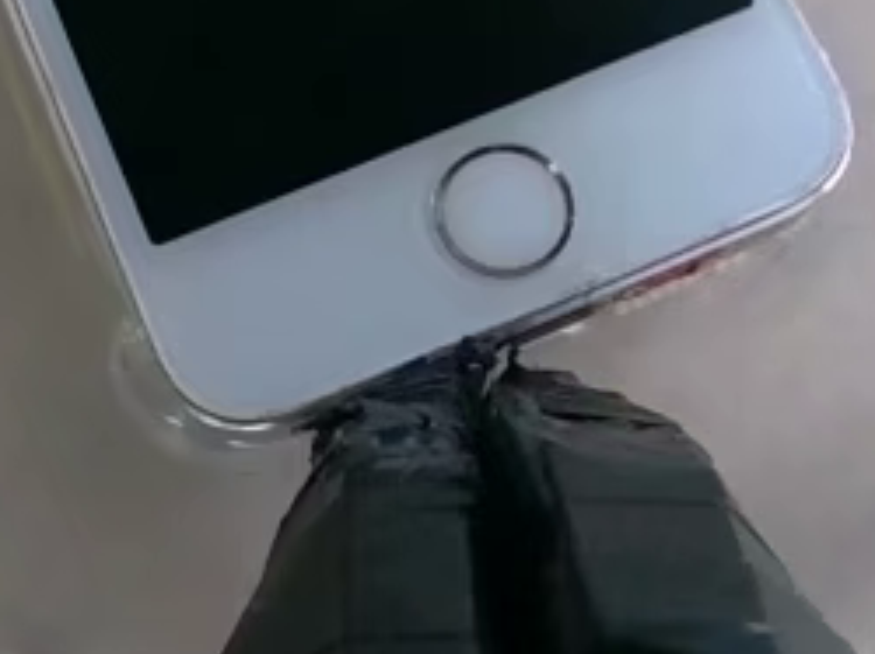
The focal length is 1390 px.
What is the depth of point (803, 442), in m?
0.11
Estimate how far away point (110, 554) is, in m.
0.11
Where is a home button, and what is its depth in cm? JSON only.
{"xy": [502, 208], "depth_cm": 10.3}
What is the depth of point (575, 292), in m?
0.10
